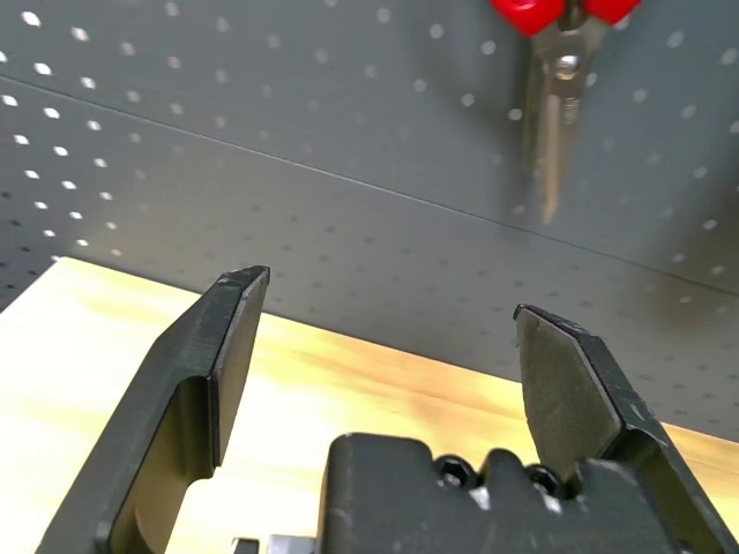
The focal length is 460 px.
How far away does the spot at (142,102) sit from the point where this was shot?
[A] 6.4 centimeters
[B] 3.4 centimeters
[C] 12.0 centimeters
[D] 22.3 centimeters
D
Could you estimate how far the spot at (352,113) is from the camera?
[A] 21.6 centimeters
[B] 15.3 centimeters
A
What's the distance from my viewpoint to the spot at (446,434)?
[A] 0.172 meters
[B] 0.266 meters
B
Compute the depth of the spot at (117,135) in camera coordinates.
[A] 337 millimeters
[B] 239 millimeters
B
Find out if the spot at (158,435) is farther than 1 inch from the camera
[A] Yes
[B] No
A
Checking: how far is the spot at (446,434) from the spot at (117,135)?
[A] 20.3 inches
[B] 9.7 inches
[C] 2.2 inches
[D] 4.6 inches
B
